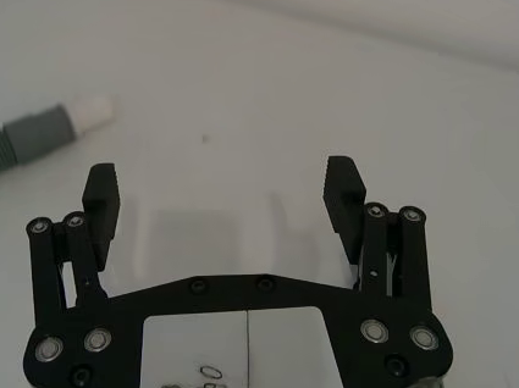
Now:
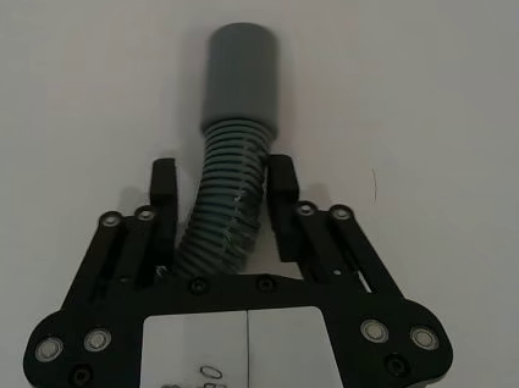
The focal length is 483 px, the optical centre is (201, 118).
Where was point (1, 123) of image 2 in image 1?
hidden
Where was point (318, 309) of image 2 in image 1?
on the gripper
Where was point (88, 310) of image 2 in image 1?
on the gripper
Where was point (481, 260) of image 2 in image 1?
out of view
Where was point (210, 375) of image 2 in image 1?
on the gripper
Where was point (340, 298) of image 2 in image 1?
on the gripper
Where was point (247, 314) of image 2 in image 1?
on the gripper
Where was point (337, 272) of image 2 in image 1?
on the gripper
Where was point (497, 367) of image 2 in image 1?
out of view
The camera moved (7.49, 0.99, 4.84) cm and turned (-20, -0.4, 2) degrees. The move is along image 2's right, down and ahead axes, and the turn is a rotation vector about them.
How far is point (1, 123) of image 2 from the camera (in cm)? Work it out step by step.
Match in image 1: hidden, so can't triangulate
Depth by eye ≈ 21.1 cm
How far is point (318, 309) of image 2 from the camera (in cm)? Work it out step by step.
Match in image 1: it moves with the camera, so can't triangulate
Depth by eye ≈ 11.0 cm
